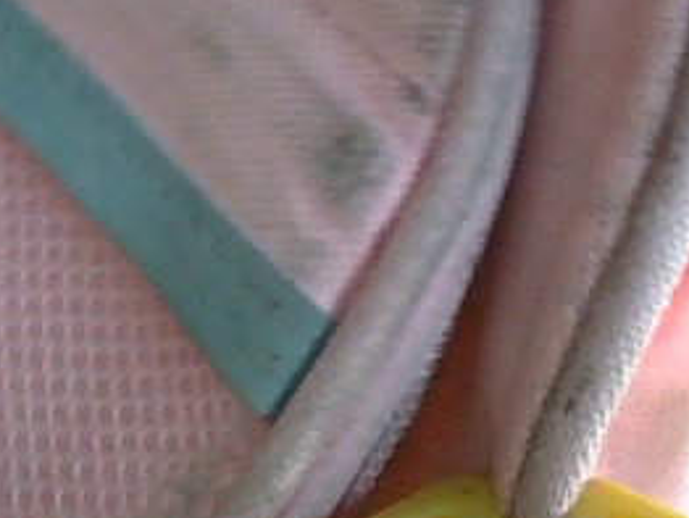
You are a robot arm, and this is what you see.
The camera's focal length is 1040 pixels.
Input: Is the spot at pixel (595, 414) less than 5 cm from the camera?
[a] Yes [b] No
Output: [b]
Input: How far back from the lens is the spot at pixel (571, 498)?
[a] 1.9 cm [b] 16.8 cm [c] 8.2 cm [d] 4.0 cm
Output: [c]
Input: Measure the straight-line distance from the spot at pixel (603, 351) to the spot at pixel (595, 414).
Output: 0.5 cm
Input: How far away from the viewer does the spot at pixel (603, 351) sit?
[a] 8.0 cm [b] 15.9 cm
Output: [a]
Input: What distance is the spot at pixel (648, 209) from the camera at?
[a] 7.9 cm [b] 14.9 cm
Output: [a]
